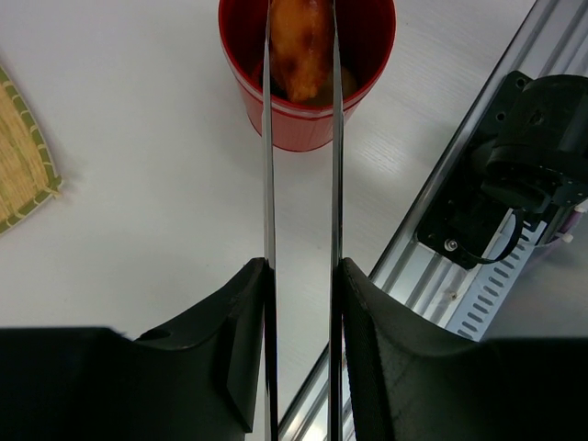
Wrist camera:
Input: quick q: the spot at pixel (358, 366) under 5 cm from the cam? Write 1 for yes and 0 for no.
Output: 0
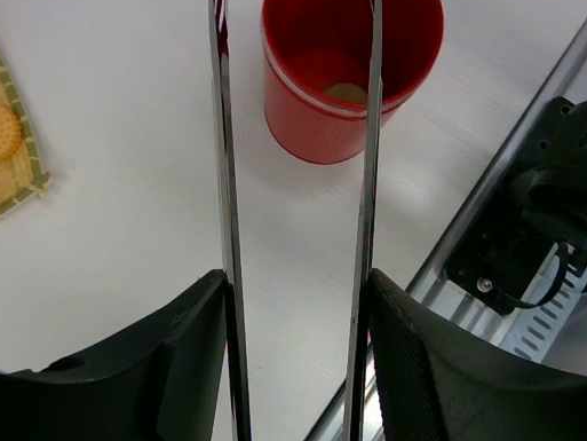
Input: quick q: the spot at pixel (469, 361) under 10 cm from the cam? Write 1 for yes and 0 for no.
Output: 1
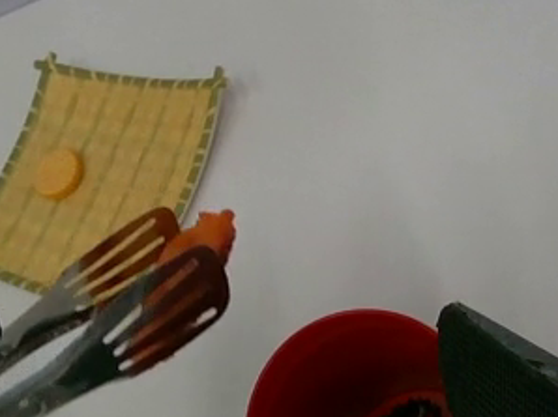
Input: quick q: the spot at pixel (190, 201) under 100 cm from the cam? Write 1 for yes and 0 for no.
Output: 1
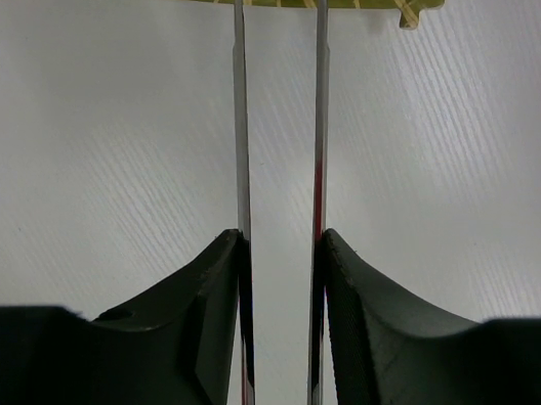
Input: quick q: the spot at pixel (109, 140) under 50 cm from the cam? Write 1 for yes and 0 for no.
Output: 1
